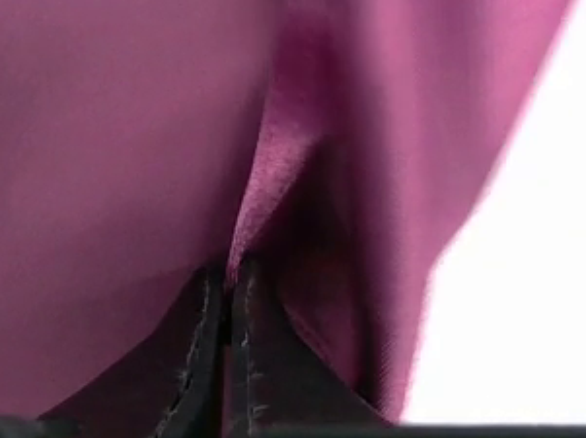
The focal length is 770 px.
**Order the point at <540, 59> and the point at <575, 380> by distance to the camera: which is closest?**
The point at <540, 59>.

**Guess how far the point at <392, 139> is from the lens.**
Approximately 5.5 in.

**Work out how far the point at <357, 287> is from the point at <575, 380>.**
Approximately 2.8 in.

